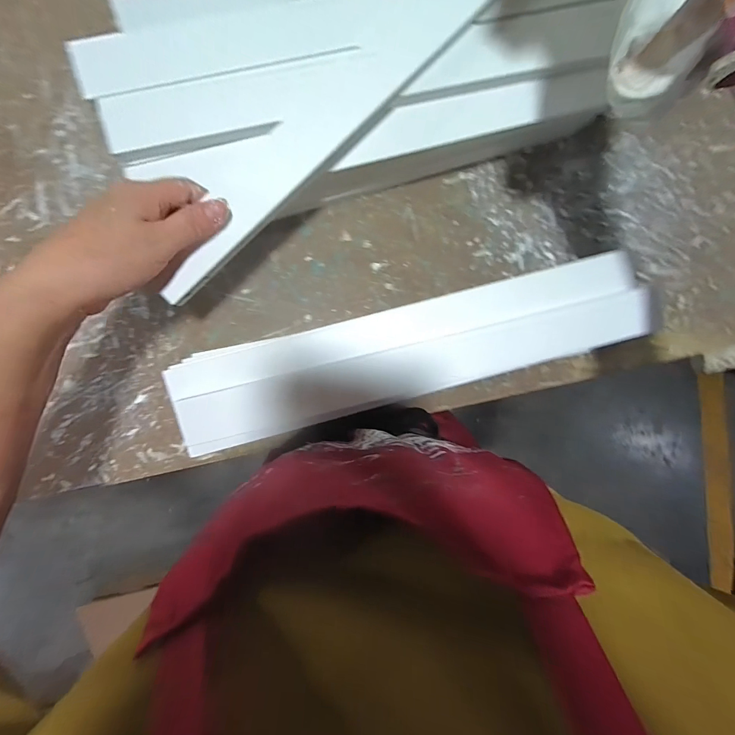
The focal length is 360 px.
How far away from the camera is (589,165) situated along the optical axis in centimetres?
39.9

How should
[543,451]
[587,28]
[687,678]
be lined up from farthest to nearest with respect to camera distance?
[543,451] > [587,28] > [687,678]

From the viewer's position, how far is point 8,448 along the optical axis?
0.216m

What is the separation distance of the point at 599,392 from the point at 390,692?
1.698m

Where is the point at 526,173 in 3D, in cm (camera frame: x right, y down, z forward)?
(17.6, -21.5, 39.7)

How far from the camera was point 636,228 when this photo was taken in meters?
0.414

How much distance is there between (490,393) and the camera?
16.45 inches

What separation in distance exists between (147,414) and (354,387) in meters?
0.245

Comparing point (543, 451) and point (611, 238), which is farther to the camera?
point (543, 451)

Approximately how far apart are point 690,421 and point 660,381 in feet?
0.591

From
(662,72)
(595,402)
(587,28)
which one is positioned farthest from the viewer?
(595,402)

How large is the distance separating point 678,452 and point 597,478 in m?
0.309

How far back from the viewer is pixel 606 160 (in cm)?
40.2

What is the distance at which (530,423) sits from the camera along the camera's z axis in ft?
4.526

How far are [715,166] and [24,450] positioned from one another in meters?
0.709

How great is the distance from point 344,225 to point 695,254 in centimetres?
42.1

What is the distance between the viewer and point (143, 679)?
0.150 m

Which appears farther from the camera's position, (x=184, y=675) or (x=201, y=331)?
(x=201, y=331)

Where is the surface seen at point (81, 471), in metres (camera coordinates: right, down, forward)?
(-0.318, 0.116, 0.399)

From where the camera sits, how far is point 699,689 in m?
0.131

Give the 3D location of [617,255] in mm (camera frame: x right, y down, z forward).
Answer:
(231, -104, 332)

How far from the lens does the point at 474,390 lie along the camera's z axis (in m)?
0.418

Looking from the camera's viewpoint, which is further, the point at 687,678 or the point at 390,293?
the point at 390,293
